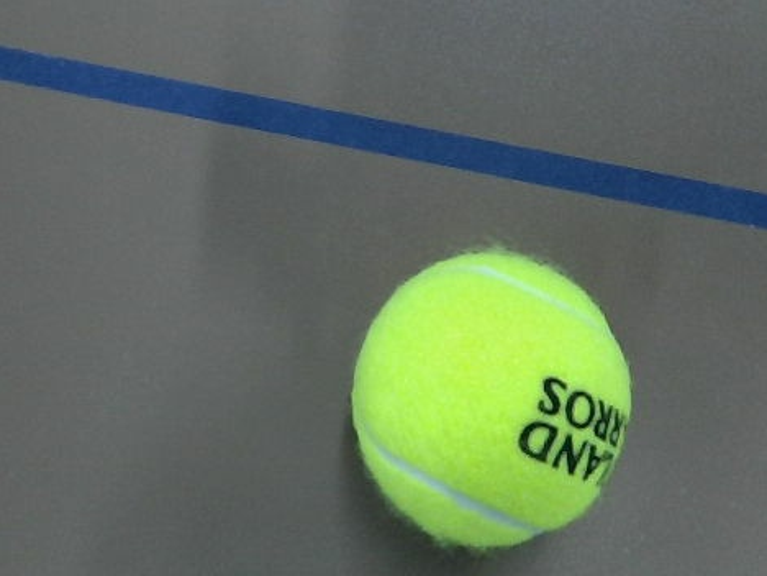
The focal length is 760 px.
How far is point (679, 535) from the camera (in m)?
0.224
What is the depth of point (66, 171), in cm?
23.1
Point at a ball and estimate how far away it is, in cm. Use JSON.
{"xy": [492, 378], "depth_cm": 16.1}
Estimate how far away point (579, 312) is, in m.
0.177
